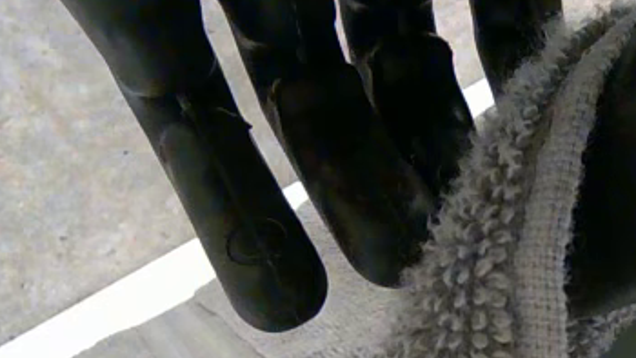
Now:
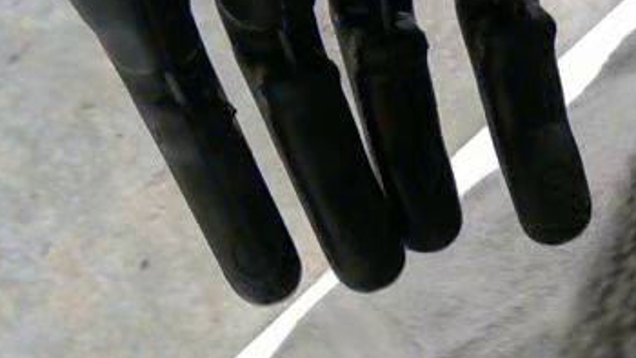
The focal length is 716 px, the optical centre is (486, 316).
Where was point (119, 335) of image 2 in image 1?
out of view
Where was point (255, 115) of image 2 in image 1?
[108, 92]
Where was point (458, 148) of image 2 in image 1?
hidden
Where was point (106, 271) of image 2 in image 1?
out of view
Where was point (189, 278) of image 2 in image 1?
[0, 238]
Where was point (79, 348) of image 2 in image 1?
out of view
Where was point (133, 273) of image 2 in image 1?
out of view
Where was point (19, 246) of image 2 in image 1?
out of view
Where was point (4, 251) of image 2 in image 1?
out of view
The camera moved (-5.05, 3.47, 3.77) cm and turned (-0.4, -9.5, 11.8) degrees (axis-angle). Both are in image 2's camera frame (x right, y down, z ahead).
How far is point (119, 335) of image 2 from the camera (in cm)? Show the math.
Same point in image 1: out of view, so can't triangulate
Estimated depth ≈ 53.7 cm
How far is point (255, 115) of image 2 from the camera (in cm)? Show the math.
Same point in image 1: (108, 92)
Lens distortion: small
With the camera's turn undone = (108, 92) rotated by (0.4, 9.5, -11.8) degrees = (213, 168)
Disparity in y = 168 − 115 = 53 px
Pixels from centre = 168 − 316 = -148 px
Depth = (focal length × move down − pixels from centre × move ahead) ÷ disparity = (716 × 3.47 − (-148) × 3.77) ÷ 53 = (2484.52 − (-557.96)) ÷ 53 = 3042.48 ÷ 53 = 57.4 cm
